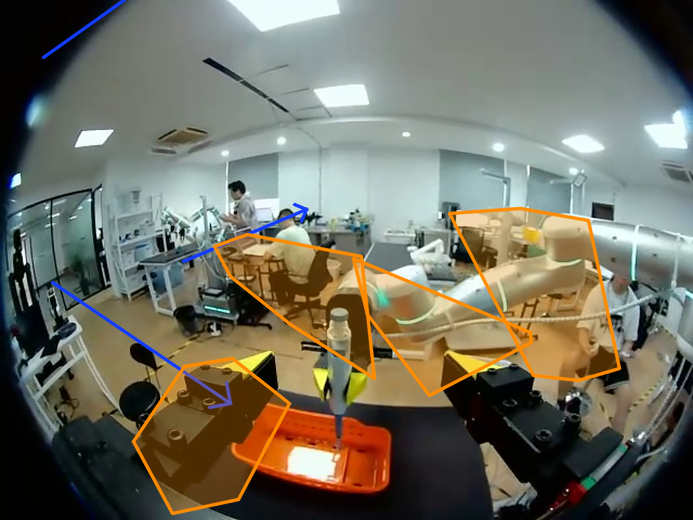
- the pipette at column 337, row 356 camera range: 0.23 m
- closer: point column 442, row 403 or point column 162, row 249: point column 442, row 403
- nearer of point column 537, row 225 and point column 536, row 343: point column 536, row 343
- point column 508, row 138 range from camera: 2.68 m
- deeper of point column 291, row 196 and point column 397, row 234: point column 291, row 196
